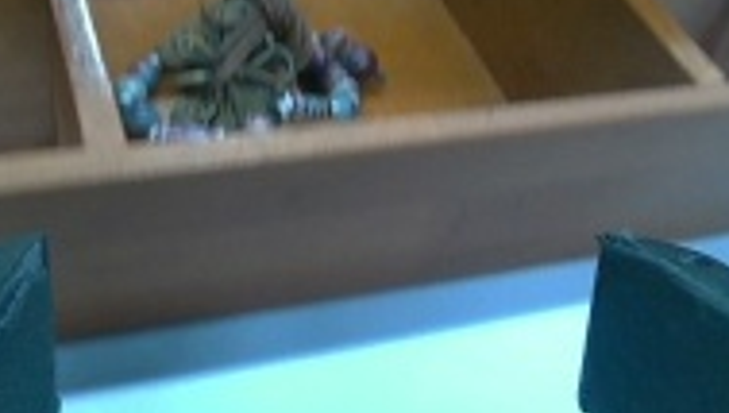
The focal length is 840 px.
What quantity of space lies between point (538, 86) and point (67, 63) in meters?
0.132

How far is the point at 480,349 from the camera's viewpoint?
19.2 centimetres

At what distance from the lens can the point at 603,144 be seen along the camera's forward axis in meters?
0.180

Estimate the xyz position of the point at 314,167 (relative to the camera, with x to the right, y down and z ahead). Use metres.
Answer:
(-0.010, -0.007, 0.152)

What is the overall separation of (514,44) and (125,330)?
0.444 ft

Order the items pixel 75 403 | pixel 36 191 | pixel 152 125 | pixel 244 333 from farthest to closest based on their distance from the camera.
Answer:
pixel 152 125 > pixel 244 333 > pixel 75 403 > pixel 36 191

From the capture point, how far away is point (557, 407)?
18.7 centimetres

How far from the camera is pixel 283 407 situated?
17.0 cm

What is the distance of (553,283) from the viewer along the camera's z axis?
0.693 feet

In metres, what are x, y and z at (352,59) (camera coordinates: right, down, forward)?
(-0.004, -0.039, 0.230)

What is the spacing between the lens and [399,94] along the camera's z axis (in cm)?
24.1

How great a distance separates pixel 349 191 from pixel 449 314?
50 mm

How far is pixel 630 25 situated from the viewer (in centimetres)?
20.4

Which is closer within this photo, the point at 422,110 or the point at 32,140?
the point at 32,140

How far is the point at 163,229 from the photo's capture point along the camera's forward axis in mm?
150

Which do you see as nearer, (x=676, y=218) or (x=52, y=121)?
(x=52, y=121)

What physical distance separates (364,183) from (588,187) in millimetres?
56

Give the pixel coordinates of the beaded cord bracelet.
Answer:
[248, 55]
